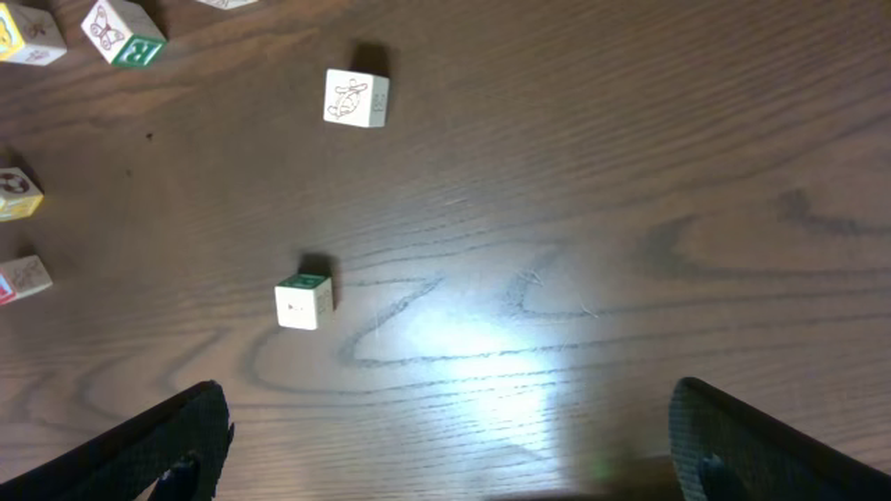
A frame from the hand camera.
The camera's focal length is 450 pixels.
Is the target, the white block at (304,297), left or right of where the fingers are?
Easy: left.
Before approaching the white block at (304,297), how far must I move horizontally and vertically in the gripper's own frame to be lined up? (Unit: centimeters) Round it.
Go 10 centimeters to the left and 9 centimeters down.
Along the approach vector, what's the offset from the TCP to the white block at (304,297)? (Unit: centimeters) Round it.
20 centimeters or so.
